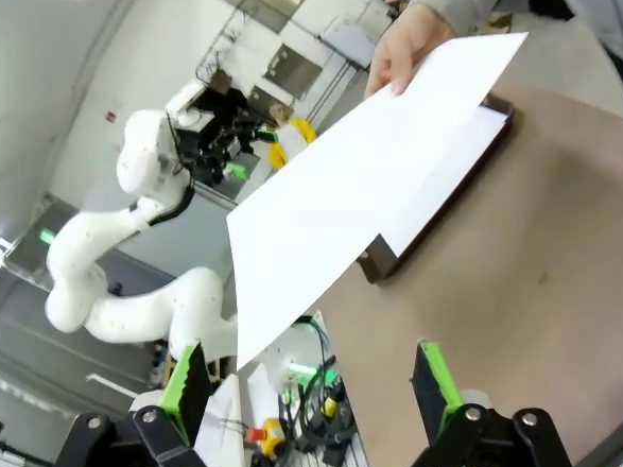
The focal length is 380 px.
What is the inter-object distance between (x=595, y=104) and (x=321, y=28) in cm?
318.5

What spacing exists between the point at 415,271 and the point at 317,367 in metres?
0.430

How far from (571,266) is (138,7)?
4.370 metres

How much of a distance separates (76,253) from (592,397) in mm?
933

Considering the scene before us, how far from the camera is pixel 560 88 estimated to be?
1.464 m

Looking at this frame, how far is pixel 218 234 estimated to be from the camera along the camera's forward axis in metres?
4.696

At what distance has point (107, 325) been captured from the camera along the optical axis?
81.4 cm

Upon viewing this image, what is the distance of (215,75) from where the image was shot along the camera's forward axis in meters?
3.754

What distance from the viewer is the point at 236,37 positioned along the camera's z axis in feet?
11.951

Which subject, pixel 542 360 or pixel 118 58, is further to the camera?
pixel 118 58

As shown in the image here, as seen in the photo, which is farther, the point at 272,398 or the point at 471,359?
the point at 272,398

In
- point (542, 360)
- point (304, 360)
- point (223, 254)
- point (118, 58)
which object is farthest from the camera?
point (223, 254)

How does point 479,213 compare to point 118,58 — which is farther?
point 118,58

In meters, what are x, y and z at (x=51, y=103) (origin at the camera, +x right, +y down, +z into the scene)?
(-2.496, -1.261, 2.931)

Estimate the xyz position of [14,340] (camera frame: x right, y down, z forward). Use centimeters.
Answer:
(-255.7, 90.8, 248.9)

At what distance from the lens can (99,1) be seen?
8.606ft

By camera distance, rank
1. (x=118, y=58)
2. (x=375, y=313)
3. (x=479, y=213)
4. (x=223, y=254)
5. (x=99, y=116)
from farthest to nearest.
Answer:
(x=223, y=254) → (x=99, y=116) → (x=118, y=58) → (x=375, y=313) → (x=479, y=213)

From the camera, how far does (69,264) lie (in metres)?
0.741

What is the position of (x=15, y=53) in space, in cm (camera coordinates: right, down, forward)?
(-200.7, -123.3, 182.2)

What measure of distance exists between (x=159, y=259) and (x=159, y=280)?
297 mm

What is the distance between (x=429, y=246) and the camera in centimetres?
60.9

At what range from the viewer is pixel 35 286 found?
3.064 m

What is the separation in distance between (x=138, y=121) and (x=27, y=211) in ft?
13.592
